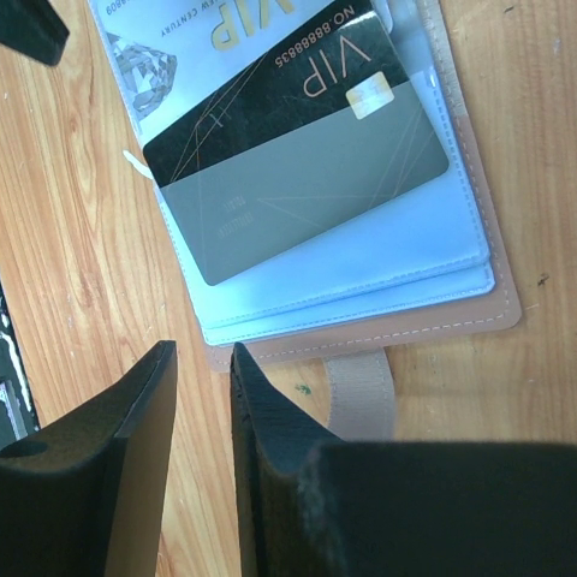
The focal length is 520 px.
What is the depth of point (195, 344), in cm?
20.5
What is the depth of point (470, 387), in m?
0.155
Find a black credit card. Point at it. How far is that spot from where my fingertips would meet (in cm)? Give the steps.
Where the fingertips would meet: at (199, 353), depth ≈ 14.9 cm
Black credit card: at (308, 143), depth ≈ 15.0 cm
Ahead = object depth - fingertip depth = 15.0 - 14.9 = 0.1 cm
Right of the fingertips ≈ 3.2 cm
Down from the fingertips ≈ -6.1 cm
Straight-line distance = sqrt(ahead^2 + right^2 + down^2) = sqrt(0.1^2 + 3.2^2 + (-6.1)^2) = 6.9 cm
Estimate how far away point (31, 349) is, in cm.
25.9
